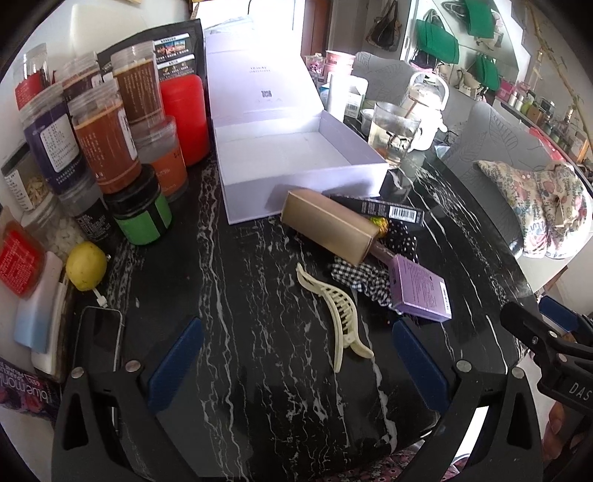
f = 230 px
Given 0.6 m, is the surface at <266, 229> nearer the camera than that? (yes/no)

yes

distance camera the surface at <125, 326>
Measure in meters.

approximately 0.179 m

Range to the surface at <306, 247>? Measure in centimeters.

approximately 25.7 cm

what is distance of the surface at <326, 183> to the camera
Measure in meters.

approximately 0.272 m

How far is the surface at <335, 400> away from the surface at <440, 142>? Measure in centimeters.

approximately 218.2 cm

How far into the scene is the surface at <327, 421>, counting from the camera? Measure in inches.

approximately 5.9 in

